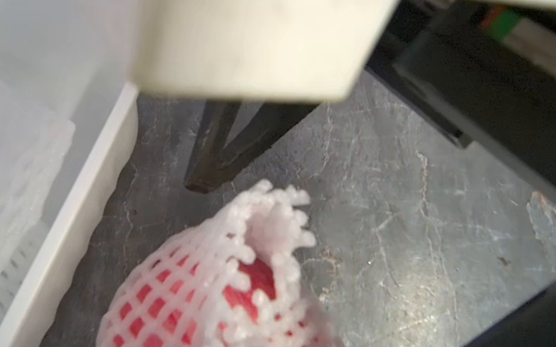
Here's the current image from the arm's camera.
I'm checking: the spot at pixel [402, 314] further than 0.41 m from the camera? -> No.
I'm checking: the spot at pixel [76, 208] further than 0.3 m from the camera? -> No.
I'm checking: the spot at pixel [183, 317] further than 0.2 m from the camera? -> No.
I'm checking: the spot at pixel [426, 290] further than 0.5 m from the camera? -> No.
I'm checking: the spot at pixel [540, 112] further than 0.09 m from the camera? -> No.
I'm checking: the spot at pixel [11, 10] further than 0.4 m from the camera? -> No.
